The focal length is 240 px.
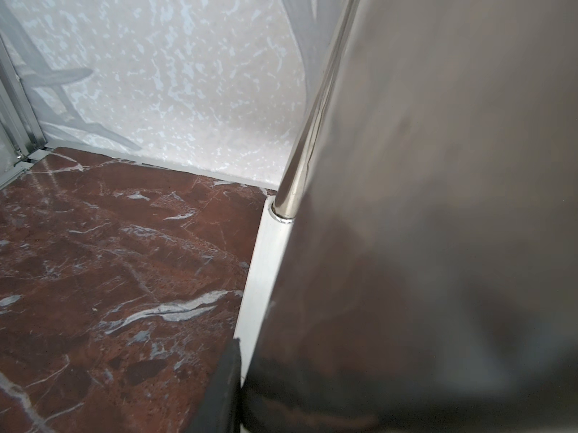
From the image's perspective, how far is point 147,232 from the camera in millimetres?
266

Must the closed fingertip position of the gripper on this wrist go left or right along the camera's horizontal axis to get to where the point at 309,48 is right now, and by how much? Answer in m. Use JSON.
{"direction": "right", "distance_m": 0.026}

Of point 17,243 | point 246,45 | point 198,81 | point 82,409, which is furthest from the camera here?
point 198,81

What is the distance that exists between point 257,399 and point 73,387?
18.2 centimetres

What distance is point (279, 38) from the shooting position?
28.2cm

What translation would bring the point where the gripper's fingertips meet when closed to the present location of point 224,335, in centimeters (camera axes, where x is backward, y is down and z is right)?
(-12.0, 4.8, -5.4)

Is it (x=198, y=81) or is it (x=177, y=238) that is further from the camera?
(x=198, y=81)

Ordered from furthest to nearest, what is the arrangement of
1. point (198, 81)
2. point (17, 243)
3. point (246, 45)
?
point (198, 81)
point (246, 45)
point (17, 243)

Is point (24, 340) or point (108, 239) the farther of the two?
point (108, 239)

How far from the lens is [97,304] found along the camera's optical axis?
206 mm

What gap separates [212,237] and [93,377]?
150 millimetres

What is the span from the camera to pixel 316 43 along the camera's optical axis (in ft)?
0.938

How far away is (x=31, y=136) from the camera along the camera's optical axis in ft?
1.100

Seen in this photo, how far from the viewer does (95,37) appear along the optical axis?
27.8 cm

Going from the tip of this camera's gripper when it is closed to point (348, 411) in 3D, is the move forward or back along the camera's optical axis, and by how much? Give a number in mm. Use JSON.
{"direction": "back", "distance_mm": 23}

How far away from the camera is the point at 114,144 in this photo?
0.362 meters

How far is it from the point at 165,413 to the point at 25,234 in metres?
0.212

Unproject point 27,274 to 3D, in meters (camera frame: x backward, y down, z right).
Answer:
(-0.208, 0.048, -0.229)

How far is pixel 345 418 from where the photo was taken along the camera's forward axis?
7.0 centimetres

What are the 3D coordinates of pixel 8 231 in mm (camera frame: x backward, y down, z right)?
(-229, 13, -271)

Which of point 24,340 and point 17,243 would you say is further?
point 17,243

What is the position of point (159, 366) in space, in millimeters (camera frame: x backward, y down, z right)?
(-188, 109, -101)

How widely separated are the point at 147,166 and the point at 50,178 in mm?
104

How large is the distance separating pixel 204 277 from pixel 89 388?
0.361 feet

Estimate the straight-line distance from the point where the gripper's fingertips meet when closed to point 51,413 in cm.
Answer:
17.9

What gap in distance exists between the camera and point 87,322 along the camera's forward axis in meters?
0.196

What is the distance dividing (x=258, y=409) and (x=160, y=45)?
13.94 inches
